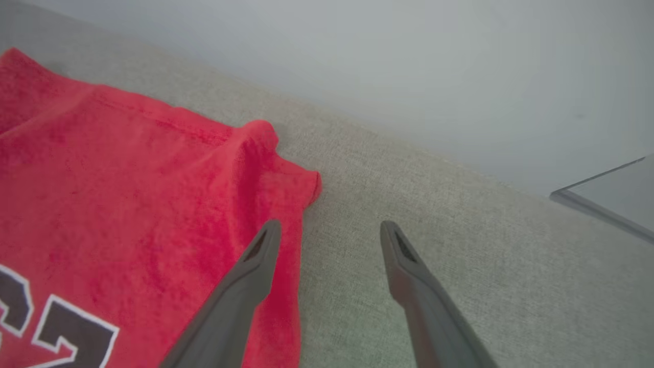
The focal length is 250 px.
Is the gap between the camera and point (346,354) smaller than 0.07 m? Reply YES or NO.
NO.
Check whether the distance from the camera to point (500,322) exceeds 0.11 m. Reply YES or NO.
YES.
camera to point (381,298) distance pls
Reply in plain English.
0.154 m from the camera.
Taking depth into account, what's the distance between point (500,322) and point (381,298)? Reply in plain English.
They're about 0.080 m apart.
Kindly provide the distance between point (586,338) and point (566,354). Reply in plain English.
I get 0.020 m.
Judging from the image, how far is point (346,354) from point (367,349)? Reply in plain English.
About 0.013 m.
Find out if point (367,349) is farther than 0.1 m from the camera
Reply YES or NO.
YES.
